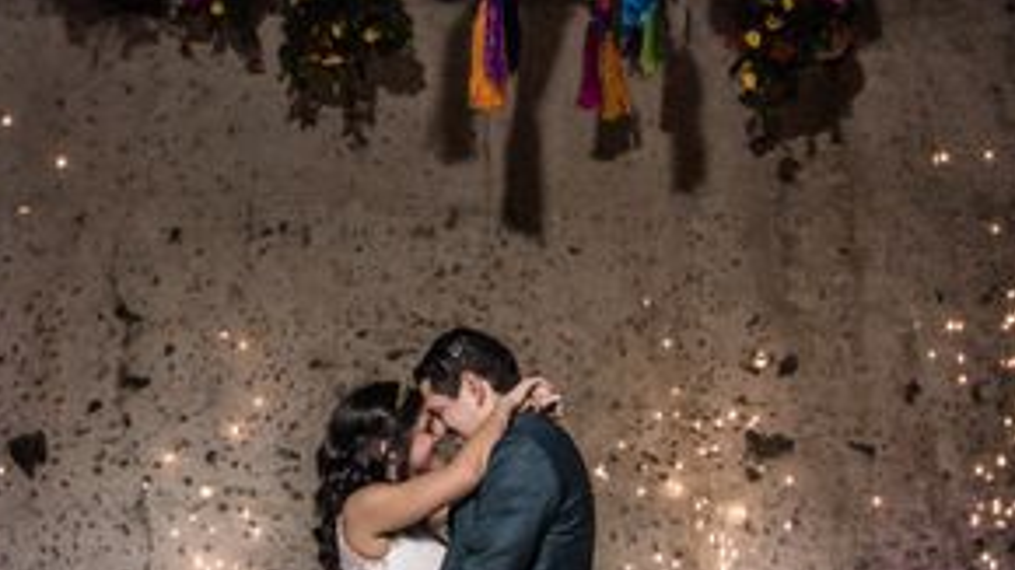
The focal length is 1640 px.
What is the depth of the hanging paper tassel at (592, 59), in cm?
578.5
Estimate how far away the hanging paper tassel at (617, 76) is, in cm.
571.5
